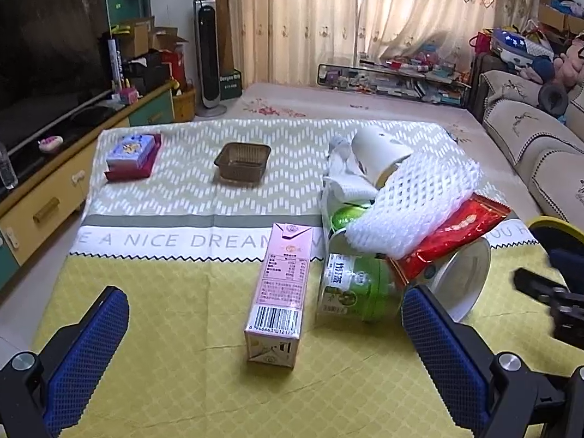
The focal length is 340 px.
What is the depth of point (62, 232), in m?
1.428
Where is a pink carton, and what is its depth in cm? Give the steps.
Location: (278, 295)
Opposite edges: (255, 290), (305, 298)
Apparent span = √((305 − 255)² + (298 − 290)²) = 51 px
True span ≈ 3.8 cm
Depth = focal length × true span ÷ apparent span = 340 × 3.8 ÷ 51 = 25.3 cm
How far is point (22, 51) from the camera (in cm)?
120.7
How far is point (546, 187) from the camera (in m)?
1.126
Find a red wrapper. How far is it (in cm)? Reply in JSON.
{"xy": [449, 235], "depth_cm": 23.6}
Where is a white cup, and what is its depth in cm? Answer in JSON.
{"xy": [378, 156], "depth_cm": 38.4}
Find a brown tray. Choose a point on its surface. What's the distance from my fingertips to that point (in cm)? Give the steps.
Where the fingertips would meet: pixel (260, 286), depth ≈ 13.1 cm
Brown tray: pixel (243, 162), depth ≈ 46.1 cm
Forward = object depth − fingertip depth = 46.1 − 13.1 = 33.0 cm
Right of the fingertips ≈ -2.4 cm
Down from the fingertips ≈ -8.4 cm
Distance = √(forward² + right² + down²) = √(33.0² + (-2.4)² + (-8.4)²) = 34.1 cm
